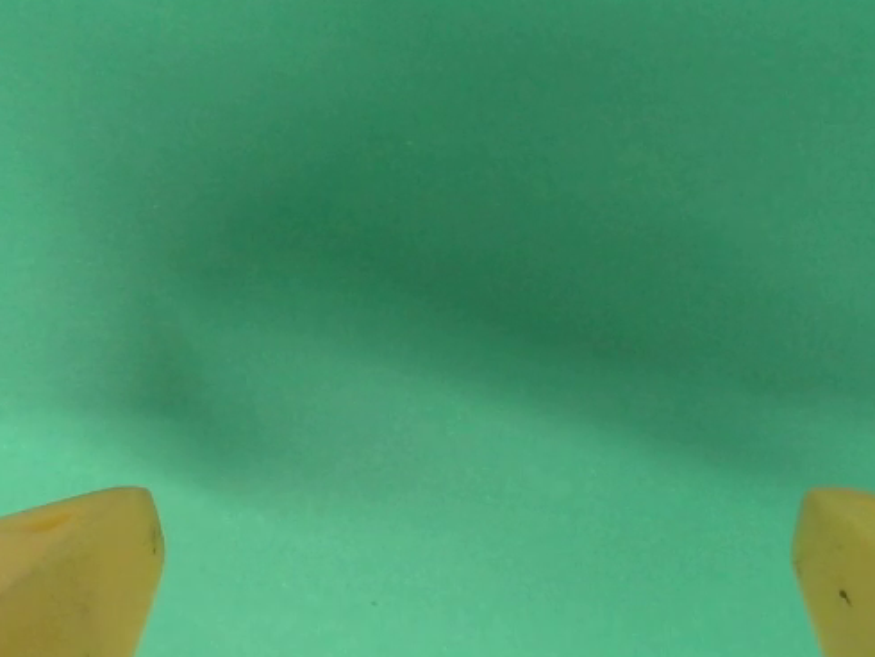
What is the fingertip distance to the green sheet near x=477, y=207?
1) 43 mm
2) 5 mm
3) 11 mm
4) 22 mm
1) 43 mm
